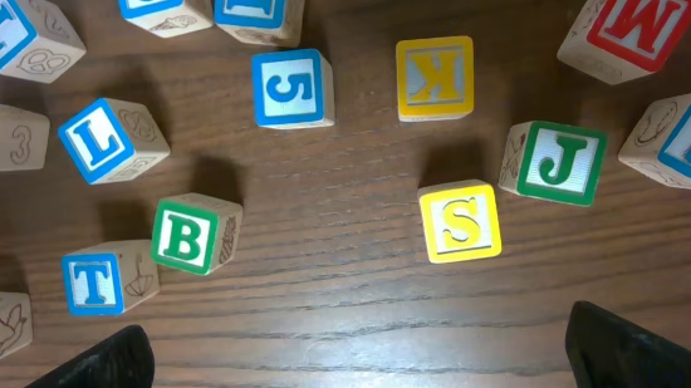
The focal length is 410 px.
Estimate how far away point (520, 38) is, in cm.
18.4
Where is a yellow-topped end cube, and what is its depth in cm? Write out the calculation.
Pixel: (435, 59)
Opposite edges: (434, 40), (437, 120)
Size in pixels = √((437 − 434)² + (120 − 40)²) = 80 px
Actual size ≈ 3.1 cm
Depth = focal length × actual size / size in pixels = 410 × 3.1 / 80 = 15.9 cm
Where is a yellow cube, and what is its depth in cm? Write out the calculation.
Pixel: (457, 204)
Opposite edges: (454, 182), (467, 259)
Size in pixels = √((467 − 454)² + (259 − 182)²) = 78 px
Actual size ≈ 3.2 cm
Depth = focal length × actual size / size in pixels = 410 × 3.2 / 78 = 16.8 cm
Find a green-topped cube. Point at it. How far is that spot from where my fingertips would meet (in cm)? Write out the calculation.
Where the fingertips would meet: pixel (345, 351), depth ≈ 9.5 cm
Green-topped cube: pixel (555, 152), depth ≈ 15.9 cm
Forward = object depth − fingertip depth = 15.9 − 9.5 = 6.4 cm
Right of the fingertips ≈ 8.2 cm
Down from the fingertips ≈ -5.4 cm
Straight-line distance = √(forward² + right² + down²) = √(6.4² + 8.2² + (-5.4)²) = 11.7 cm
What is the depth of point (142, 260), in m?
0.209
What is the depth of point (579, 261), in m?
0.192
